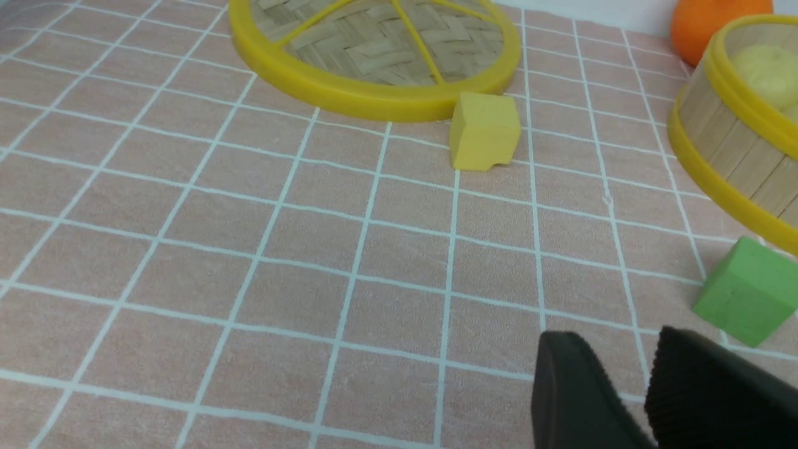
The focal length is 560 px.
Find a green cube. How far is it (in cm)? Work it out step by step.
Position in the image: (748, 289)
Endpoints: (728, 333), (777, 252)
Size in pixels = √((777 − 728)² + (333 − 252)²) = 95 px
Actual size ≈ 4.8 cm
Distance = focal length × actual size ÷ size in pixels = 560 × 4.8 ÷ 95 = 28.3 cm
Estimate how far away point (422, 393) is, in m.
0.238
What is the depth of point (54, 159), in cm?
29.5
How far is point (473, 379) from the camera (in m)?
0.247
